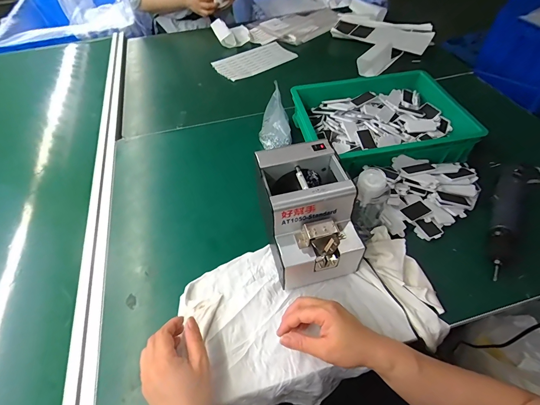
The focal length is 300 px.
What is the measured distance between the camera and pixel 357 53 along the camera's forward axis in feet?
3.295

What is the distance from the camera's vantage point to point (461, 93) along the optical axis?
1046mm

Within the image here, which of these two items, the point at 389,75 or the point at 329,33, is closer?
the point at 389,75

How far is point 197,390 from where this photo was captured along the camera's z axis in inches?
13.99

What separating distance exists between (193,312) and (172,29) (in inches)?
46.33

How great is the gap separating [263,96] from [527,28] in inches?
90.46

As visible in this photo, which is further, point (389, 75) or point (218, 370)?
point (389, 75)

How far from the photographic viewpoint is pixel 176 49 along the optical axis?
4.219 feet

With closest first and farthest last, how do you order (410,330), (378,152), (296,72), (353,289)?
(410,330)
(353,289)
(378,152)
(296,72)

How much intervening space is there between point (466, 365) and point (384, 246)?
575 millimetres

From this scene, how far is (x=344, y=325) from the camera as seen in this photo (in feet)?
1.263

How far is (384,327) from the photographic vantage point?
0.444 metres

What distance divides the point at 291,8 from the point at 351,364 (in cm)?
174.4

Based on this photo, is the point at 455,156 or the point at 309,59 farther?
the point at 309,59

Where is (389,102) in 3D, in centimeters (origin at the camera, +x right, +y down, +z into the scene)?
(28.5, -23.9, 71.7)

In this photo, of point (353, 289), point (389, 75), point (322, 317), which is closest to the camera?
point (322, 317)

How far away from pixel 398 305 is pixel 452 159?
35.0cm

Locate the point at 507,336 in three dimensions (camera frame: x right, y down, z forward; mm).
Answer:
(594, 335, 751)

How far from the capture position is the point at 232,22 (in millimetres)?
1301

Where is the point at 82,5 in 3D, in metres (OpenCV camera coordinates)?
(-0.924, -0.970, 1.484)

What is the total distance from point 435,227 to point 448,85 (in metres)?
0.759

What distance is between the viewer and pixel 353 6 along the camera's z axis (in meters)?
1.124

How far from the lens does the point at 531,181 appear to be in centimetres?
58.9
